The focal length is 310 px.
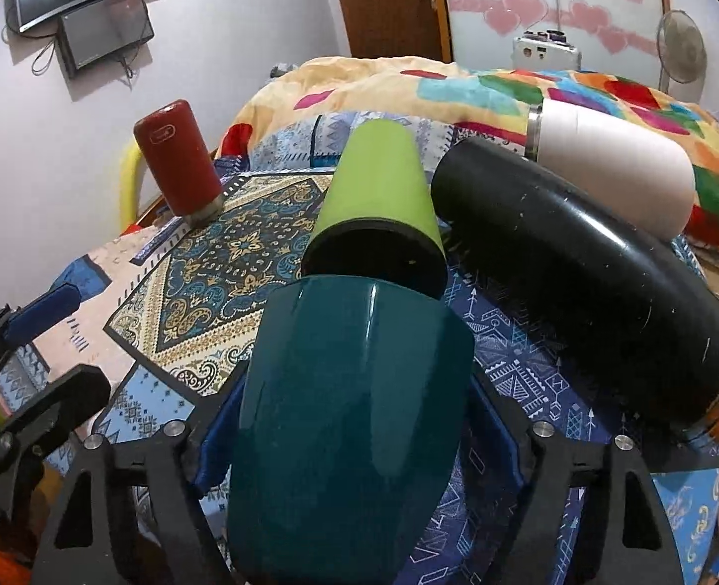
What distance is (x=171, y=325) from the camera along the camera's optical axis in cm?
18.5

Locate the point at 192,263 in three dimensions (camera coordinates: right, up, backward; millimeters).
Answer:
(-141, 24, -232)

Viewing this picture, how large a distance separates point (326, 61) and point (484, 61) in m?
1.374

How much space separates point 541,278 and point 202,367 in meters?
0.183

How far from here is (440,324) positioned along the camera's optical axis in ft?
0.277

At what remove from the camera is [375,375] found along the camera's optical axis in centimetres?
7.3

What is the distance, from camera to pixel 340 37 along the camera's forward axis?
1.993 meters

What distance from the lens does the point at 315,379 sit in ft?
0.243

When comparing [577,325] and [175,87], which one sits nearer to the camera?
[577,325]

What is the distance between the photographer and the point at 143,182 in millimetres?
993

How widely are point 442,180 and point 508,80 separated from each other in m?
0.571

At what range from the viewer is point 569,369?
0.391 feet

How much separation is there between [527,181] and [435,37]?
258.6 centimetres

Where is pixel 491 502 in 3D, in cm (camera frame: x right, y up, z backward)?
(5.0, -8.0, -8.9)

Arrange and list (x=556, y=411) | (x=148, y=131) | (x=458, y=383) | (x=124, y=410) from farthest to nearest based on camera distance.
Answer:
(x=148, y=131) > (x=124, y=410) > (x=556, y=411) > (x=458, y=383)

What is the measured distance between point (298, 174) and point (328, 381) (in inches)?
11.18

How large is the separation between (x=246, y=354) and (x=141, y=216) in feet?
1.979

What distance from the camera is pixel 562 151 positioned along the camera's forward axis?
150 millimetres

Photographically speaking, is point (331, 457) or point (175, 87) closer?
point (331, 457)

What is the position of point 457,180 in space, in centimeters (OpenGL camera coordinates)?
(5.2, 5.9, -15.0)

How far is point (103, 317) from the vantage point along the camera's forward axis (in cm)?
20.9

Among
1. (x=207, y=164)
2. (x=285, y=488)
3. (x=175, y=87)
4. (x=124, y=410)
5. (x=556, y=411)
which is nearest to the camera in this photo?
(x=285, y=488)

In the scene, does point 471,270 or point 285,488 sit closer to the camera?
point 285,488
